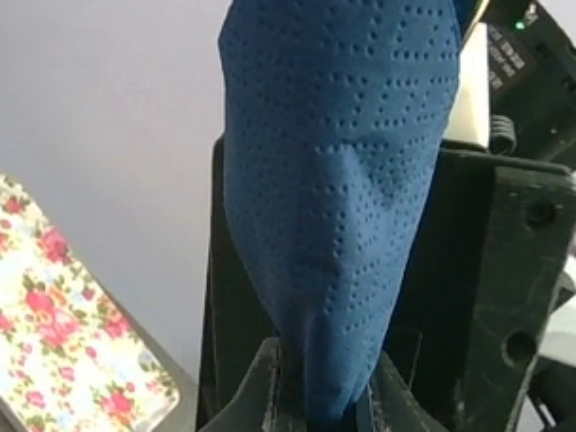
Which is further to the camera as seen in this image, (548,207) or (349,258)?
(548,207)

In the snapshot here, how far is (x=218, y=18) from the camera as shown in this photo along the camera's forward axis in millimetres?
777

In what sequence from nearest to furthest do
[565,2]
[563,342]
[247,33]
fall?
[247,33], [563,342], [565,2]

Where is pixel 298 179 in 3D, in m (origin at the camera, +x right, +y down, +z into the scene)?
(0.001, -0.005, 0.094)

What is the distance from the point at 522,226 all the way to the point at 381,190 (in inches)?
3.77

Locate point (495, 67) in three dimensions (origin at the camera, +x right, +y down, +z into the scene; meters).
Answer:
(0.072, -0.051, 0.257)

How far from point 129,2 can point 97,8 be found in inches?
1.36

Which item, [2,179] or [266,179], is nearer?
[266,179]

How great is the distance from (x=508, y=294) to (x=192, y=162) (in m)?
0.670

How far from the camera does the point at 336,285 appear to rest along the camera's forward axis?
9.7 cm

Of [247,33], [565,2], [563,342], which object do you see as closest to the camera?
[247,33]

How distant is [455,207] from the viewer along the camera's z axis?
0.188 metres

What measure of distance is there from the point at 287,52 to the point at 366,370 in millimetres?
46

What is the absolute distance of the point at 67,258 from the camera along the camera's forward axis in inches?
31.49

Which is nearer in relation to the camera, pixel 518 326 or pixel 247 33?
pixel 247 33

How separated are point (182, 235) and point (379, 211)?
0.771m

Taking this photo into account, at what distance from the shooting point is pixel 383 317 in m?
0.104

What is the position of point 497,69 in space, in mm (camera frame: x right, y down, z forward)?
(73, -51, 257)

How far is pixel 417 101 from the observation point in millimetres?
92

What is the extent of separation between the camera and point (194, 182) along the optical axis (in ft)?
2.738

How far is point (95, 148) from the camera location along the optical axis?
83.4 cm

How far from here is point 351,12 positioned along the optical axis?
0.282ft
